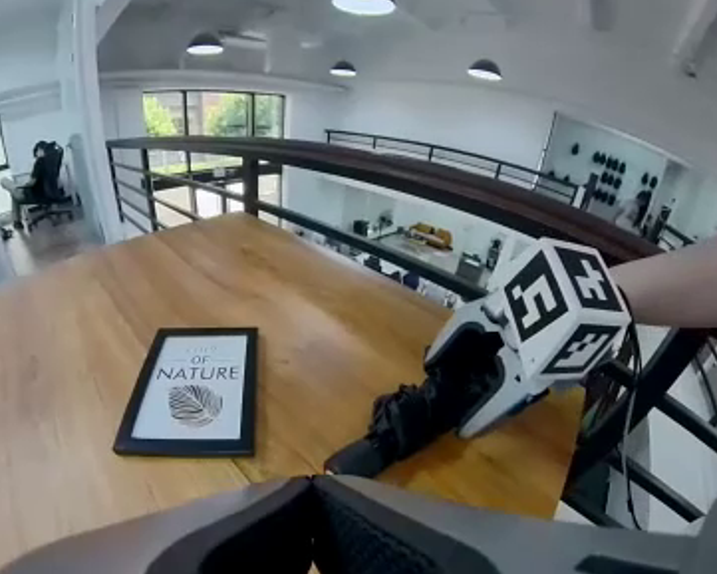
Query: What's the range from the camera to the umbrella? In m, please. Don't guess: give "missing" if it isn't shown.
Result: 0.289
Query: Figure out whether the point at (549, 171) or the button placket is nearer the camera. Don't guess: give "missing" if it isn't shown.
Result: missing
